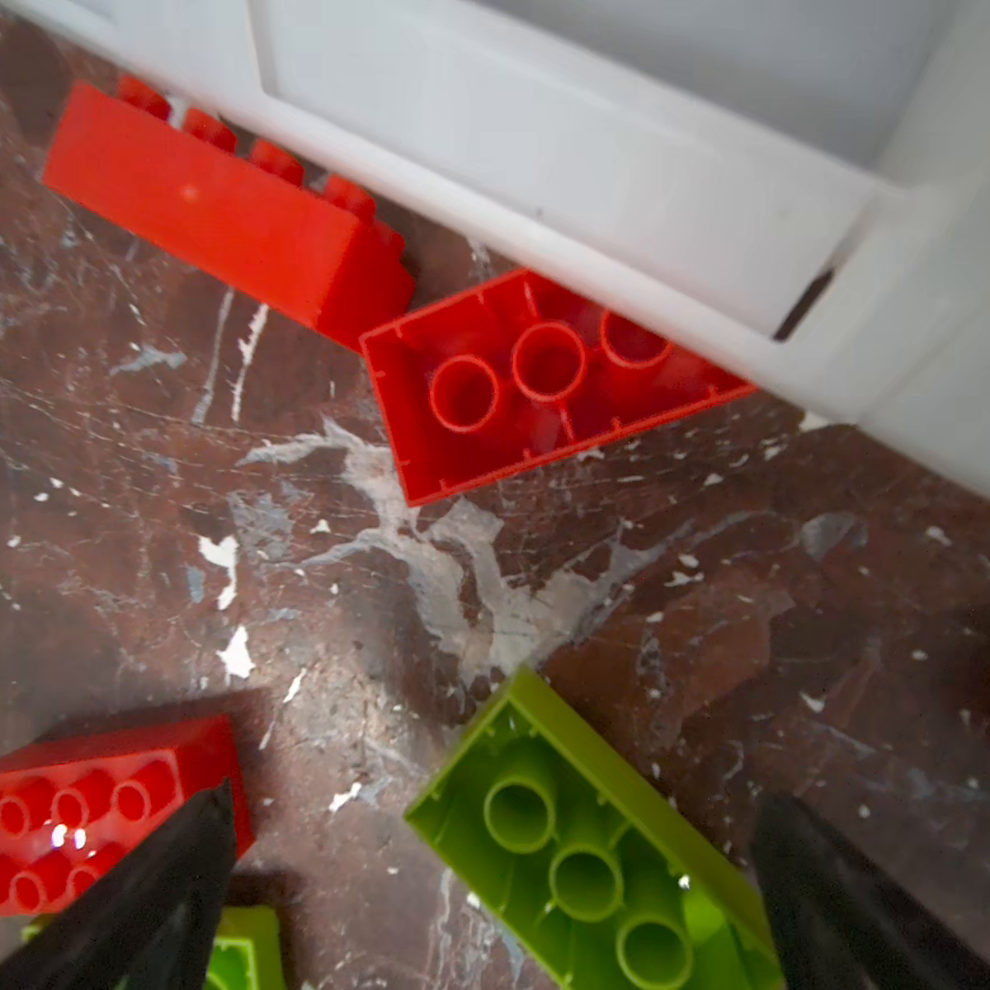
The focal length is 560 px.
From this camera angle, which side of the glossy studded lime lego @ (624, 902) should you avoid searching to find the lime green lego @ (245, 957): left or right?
right
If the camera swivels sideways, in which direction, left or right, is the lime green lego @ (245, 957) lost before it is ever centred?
right
